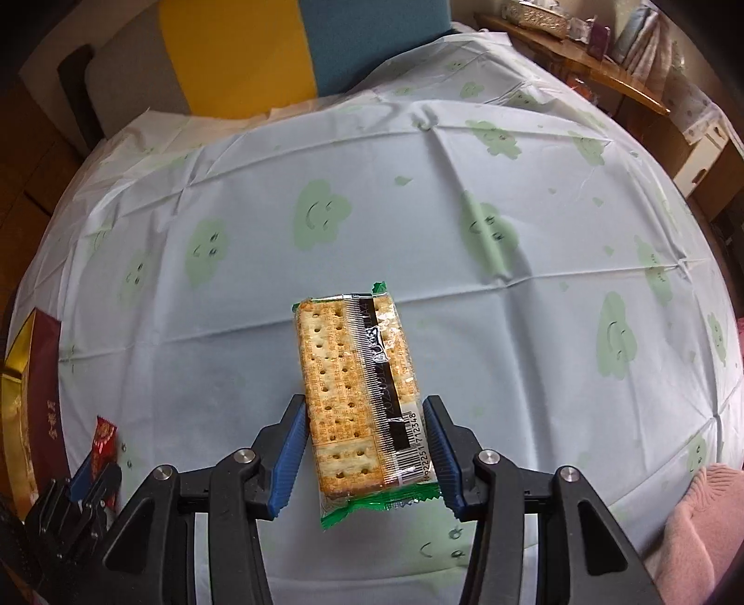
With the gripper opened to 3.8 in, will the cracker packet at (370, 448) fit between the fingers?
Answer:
yes
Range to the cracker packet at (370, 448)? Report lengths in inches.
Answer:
Close to 3.9 in.
